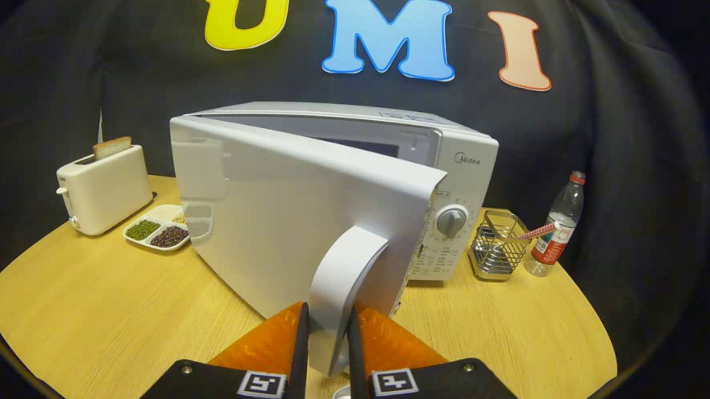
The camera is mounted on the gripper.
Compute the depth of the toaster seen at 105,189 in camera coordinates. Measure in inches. 14.2in
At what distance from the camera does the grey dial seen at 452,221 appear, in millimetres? 301mm
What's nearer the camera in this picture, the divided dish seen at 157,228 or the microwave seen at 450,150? the microwave
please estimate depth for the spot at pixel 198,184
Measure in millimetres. 250mm
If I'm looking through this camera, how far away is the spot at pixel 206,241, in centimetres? 29.7cm
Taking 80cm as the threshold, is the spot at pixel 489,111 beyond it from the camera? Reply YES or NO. NO
